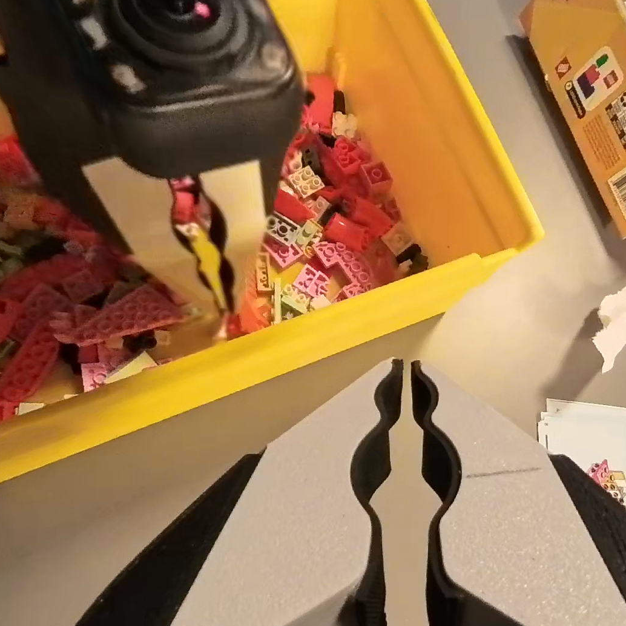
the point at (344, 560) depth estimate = 7 cm.
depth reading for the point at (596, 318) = 31 cm.
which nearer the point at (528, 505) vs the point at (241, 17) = The point at (528, 505).
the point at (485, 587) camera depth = 6 cm.
